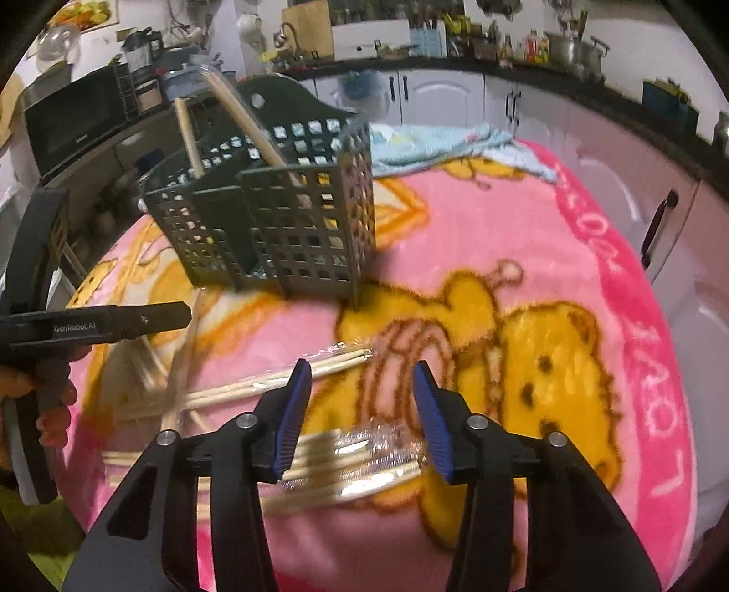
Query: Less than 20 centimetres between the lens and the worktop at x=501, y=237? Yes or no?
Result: no
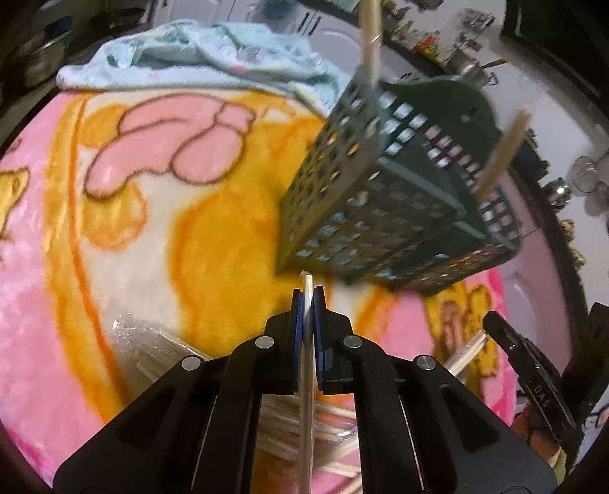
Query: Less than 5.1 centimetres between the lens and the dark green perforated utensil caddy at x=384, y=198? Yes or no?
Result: no
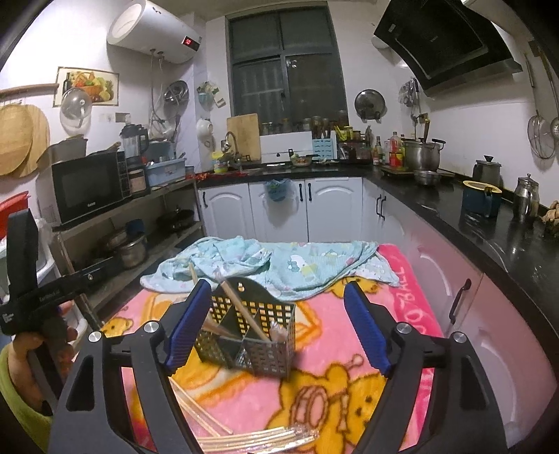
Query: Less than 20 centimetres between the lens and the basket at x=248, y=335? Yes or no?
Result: no
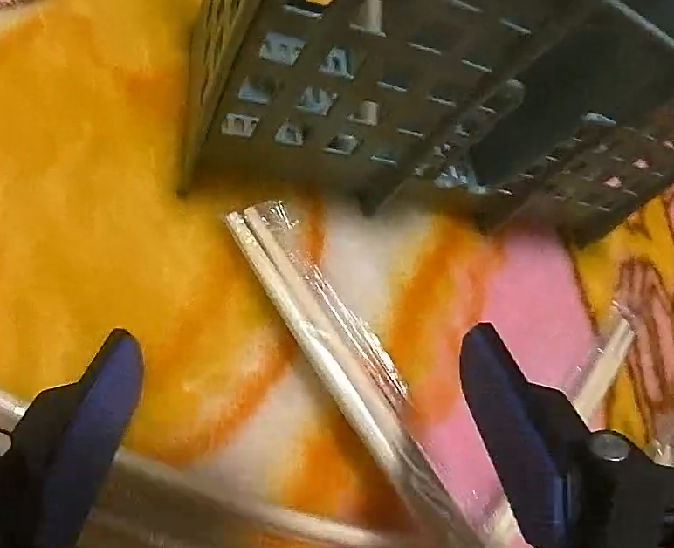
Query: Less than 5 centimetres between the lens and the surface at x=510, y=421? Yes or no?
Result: no
